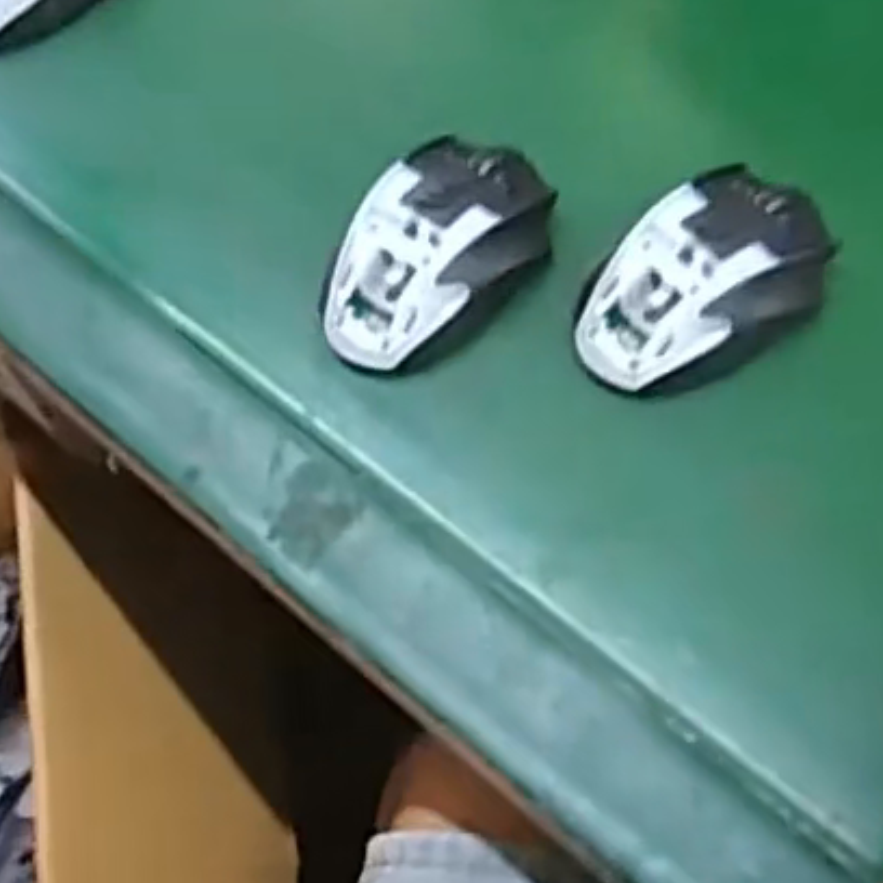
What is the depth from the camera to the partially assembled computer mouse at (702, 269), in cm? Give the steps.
Edges: (575, 357), (818, 207)
Real span across the line of sight ≈ 11.7 cm
Apparent span = √((818 - 575)² + (357 - 207)²) = 286 px
Focal length ≈ 1260 px
Distance from the camera = focal length × real span / apparent span = 1260 × 11.7 / 286 = 51.5 cm
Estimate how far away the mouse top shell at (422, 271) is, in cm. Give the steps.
Edges: (327, 347), (528, 159)
Real span across the line of sight ≈ 11.6 cm
Apparent span = √((528 - 327)² + (347 - 159)²) = 275 px
Distance from the camera = focal length × real span / apparent span = 1260 × 11.6 / 275 = 53.1 cm
